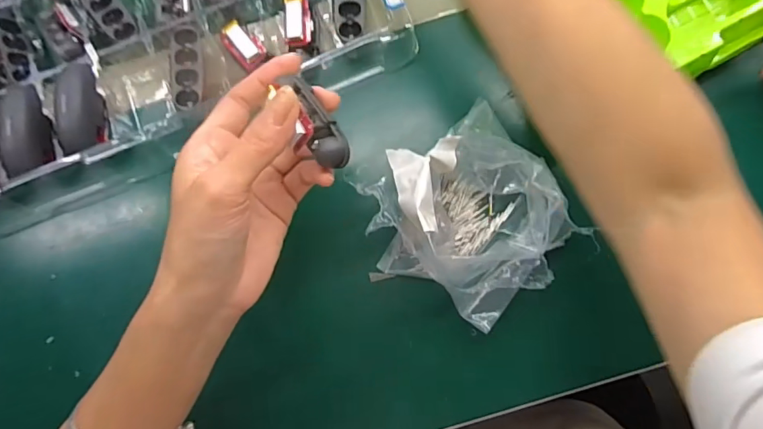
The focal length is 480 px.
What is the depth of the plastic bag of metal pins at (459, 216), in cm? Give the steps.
Edges: (370, 280), (534, 154)
Real size ~ 14.3 cm
Size in pixels = sqrt((534 - 370)**2 + (280 - 154)**2) = 207 px
Depth = focal length * real size / size in pixels = 480 * 14.3 / 207 = 33.2 cm
